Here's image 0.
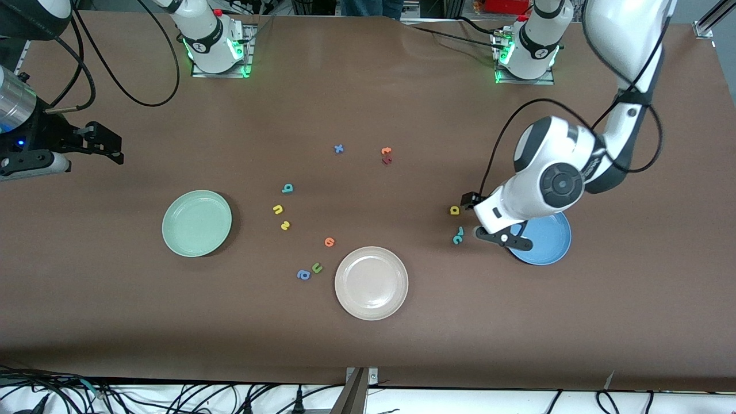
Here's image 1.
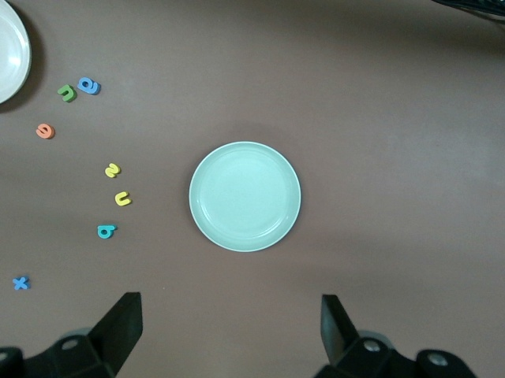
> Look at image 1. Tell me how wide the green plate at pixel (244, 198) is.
~0.199 metres
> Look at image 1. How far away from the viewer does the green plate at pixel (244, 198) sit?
~0.563 metres
